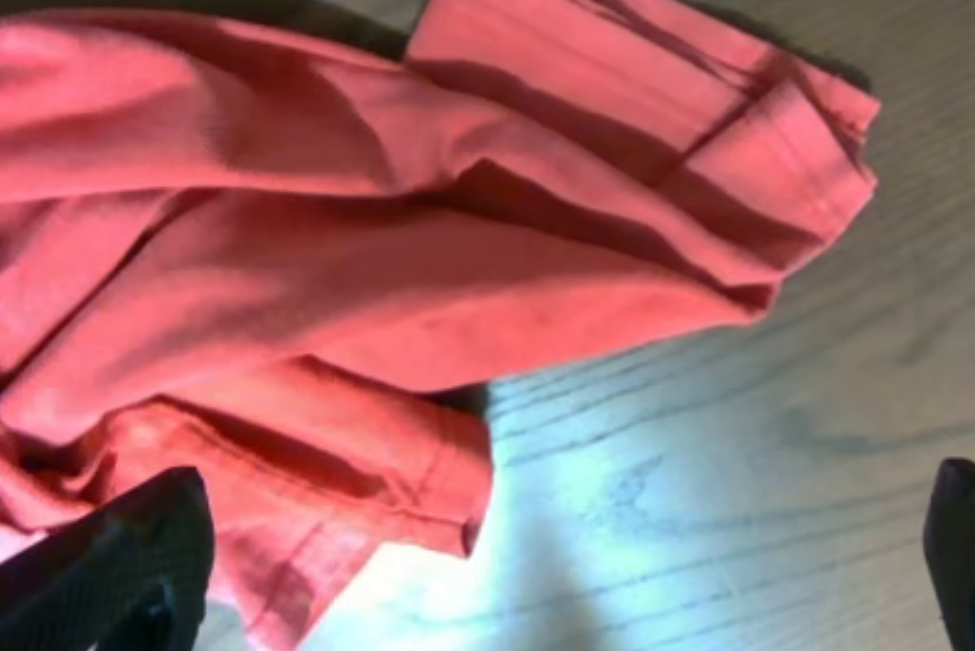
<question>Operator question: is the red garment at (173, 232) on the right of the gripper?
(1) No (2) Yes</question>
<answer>1</answer>
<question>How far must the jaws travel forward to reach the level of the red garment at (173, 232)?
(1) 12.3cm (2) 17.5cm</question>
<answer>1</answer>
